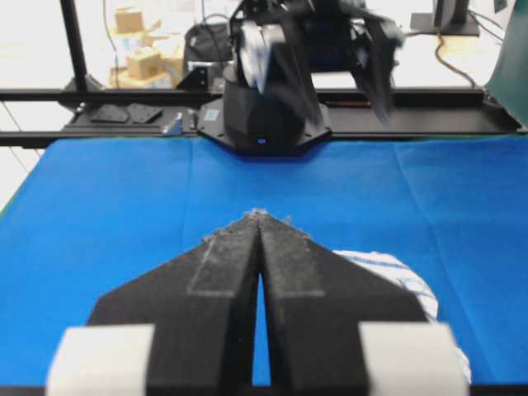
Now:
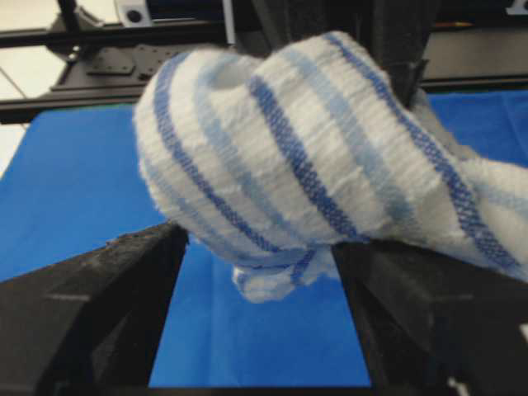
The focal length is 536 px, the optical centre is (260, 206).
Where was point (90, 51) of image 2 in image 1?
[94, 106]
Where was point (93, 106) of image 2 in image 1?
[97, 139]
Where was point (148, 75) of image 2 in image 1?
[139, 122]
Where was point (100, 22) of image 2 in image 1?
[103, 87]
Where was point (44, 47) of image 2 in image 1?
[56, 102]
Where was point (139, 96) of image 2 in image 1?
[133, 132]
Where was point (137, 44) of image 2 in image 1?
[131, 103]
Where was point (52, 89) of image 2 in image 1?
[65, 127]
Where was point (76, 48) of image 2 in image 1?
[82, 104]
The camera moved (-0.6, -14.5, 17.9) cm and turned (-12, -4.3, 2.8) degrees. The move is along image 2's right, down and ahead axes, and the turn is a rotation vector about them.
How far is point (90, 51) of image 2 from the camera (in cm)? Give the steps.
Match in image 1: (94, 106)
Lens distortion: small
Without the rotation = (94, 106) rotated by (12, 4.3, -2.8) degrees = (121, -5)
Disparity in y = -5 - 51 = -56 px
Pixels from centre = -5 - 206 = -211 px
Depth = (focal length · move down - pixels from centre · move ahead) / disparity = (536 · (-14.5) - (-211) · 17.9) / (-56) = (-7772 - (-3776.9)) / (-56) = -3995.1 / (-56) = 71.3 cm
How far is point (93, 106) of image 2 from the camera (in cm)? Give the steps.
Match in image 1: (97, 139)
Lens distortion: small
Without the rotation = (97, 139) rotated by (12, 4.3, -2.8) degrees = (128, 30)
Disparity in y = 30 - 106 = -76 px
Pixels from centre = 30 - 206 = -176 px
Depth = (focal length · move down - pixels from centre · move ahead) / disparity = (536 · (-14.5) - (-176) · 17.9) / (-76) = (-7772 - (-3150.4)) / (-76) = -4621.6 / (-76) = 60.8 cm
